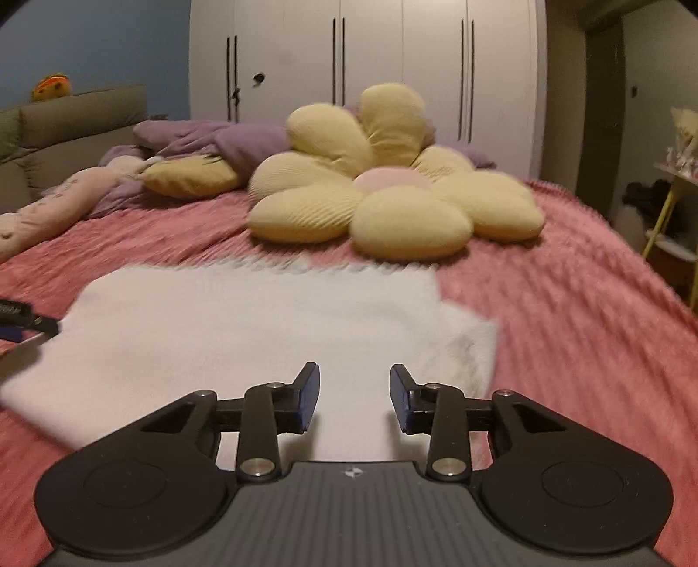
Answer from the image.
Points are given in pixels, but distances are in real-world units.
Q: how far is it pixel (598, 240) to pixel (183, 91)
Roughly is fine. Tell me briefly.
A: Estimated: 2.71 m.
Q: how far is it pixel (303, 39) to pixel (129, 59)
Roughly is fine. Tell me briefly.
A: Estimated: 1.18 m.
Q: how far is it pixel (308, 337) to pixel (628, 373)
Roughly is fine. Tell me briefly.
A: Estimated: 0.27 m.
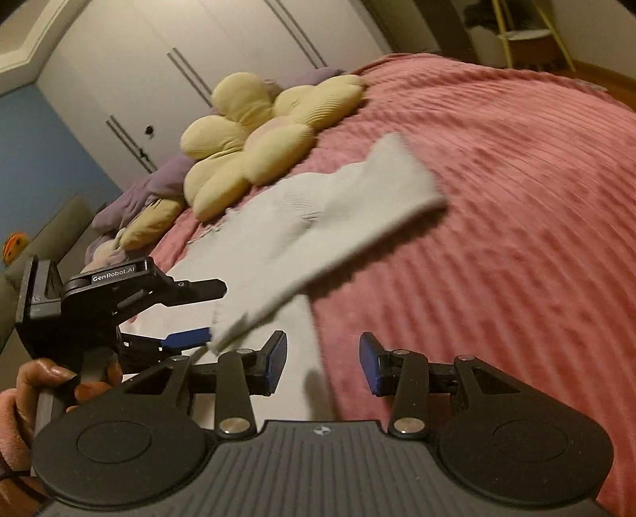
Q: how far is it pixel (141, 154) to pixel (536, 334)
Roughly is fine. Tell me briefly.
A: Estimated: 2.73 m.
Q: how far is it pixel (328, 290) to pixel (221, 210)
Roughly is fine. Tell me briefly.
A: Estimated: 0.43 m.
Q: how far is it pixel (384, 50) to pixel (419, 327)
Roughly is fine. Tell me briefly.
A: Estimated: 2.23 m.
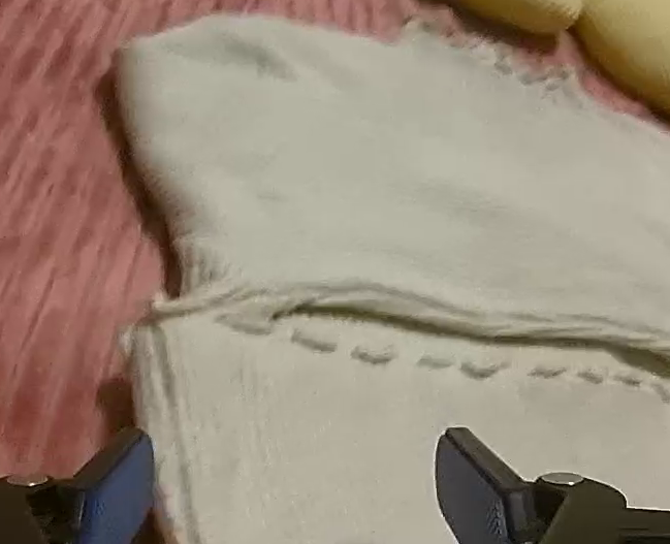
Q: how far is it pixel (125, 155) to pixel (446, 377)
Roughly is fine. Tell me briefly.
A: Estimated: 0.15 m.
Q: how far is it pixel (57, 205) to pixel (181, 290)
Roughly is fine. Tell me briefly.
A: Estimated: 0.06 m.
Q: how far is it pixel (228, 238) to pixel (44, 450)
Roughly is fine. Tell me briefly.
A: Estimated: 0.10 m.
